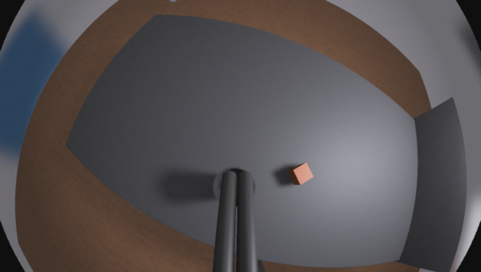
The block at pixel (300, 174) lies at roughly 336 mm from the camera.
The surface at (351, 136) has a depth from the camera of 417 mm.
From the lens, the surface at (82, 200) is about 1007 mm away.
